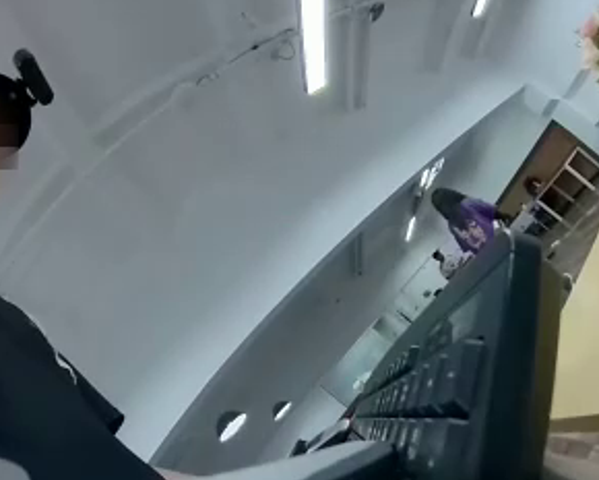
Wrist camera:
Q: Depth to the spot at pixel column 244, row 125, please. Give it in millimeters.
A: 3590 mm from the camera.
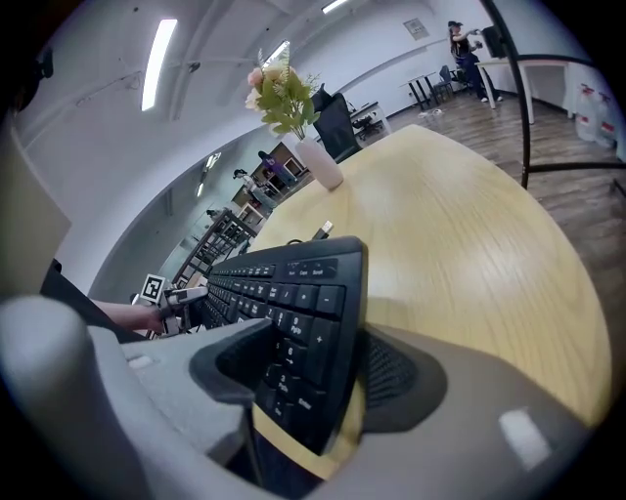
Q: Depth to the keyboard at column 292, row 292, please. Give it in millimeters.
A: 94 mm from the camera.
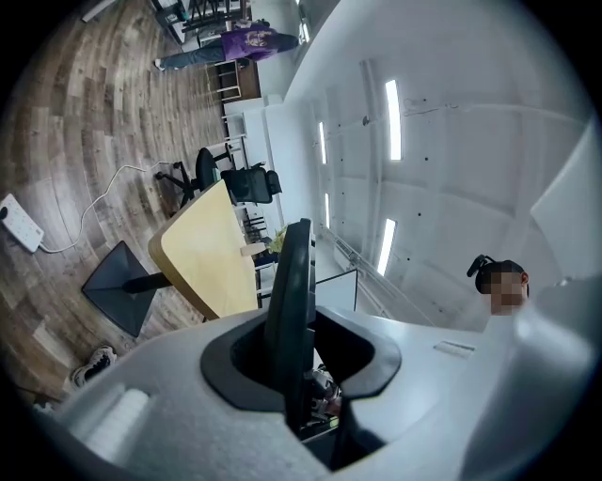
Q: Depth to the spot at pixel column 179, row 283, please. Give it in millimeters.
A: 227 mm from the camera.
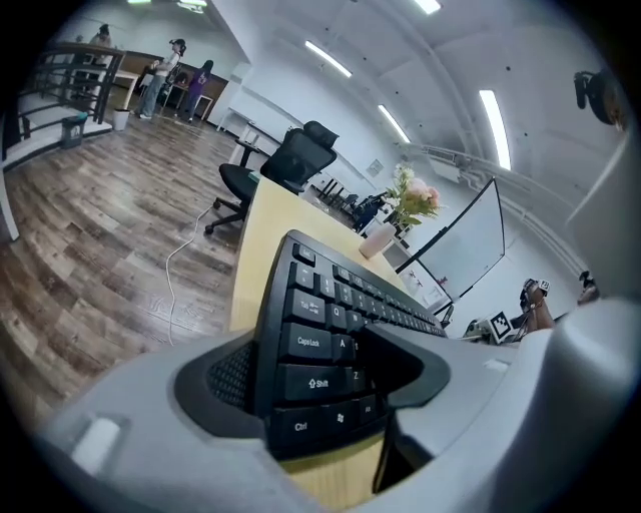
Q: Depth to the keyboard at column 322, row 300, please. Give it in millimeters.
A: 104 mm from the camera.
